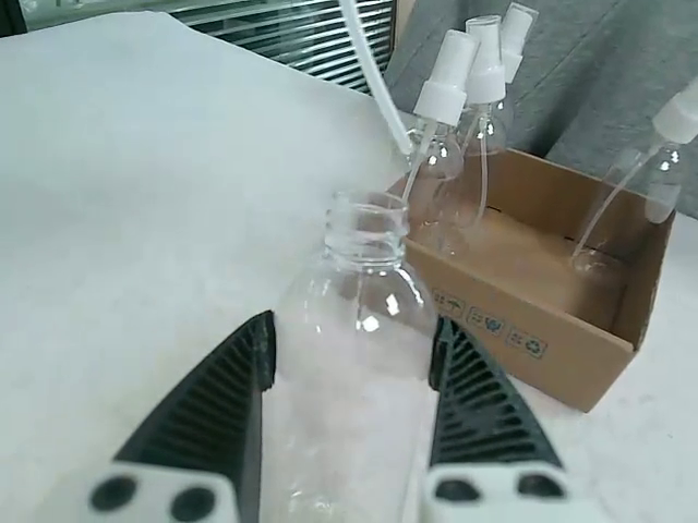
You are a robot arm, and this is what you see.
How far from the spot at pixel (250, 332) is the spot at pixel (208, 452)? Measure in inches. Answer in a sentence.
Measured in 3D, the distance from the spot at pixel (208, 452) to the spot at pixel (250, 332) is 1.6 inches.

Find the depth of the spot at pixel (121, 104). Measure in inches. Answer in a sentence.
The depth at the spot at pixel (121, 104) is 18.5 inches.

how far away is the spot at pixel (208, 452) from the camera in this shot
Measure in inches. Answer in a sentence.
Looking through the camera, the spot at pixel (208, 452) is about 3.3 inches away.

